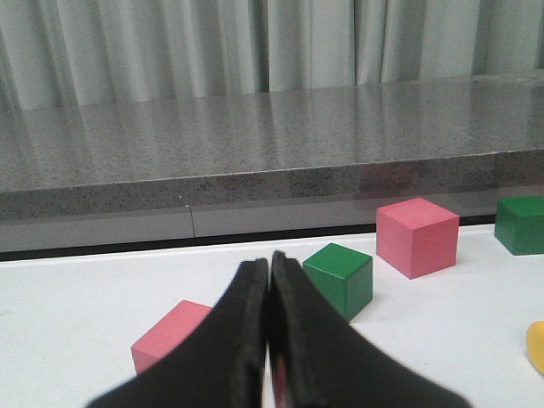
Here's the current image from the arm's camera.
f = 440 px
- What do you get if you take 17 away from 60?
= Taking 17 away from 60 leaves 43.
- Which object has the greater depth, the green cube near (341, 278) or the surface at (162, 348)?
= green cube near (341, 278)
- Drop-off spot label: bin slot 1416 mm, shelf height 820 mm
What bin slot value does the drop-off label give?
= The label gives a bin slot value of 1416 mm.
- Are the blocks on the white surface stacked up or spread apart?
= Spread apart
- How far away does the surface at (137, 24) sit from the point where this was shot? Measure in centimeters. No need to be exact. Leave out the unit.
= 102
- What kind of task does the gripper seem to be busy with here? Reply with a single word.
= Grasping
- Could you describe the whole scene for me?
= A dark gripper reaches over a white surface where several pink and green blocks are spread out, with a yellow object at the right edge. Behind them is a raised, speckled grey slab, and a pale, pleated curtain-like backdrop hangs at the back.
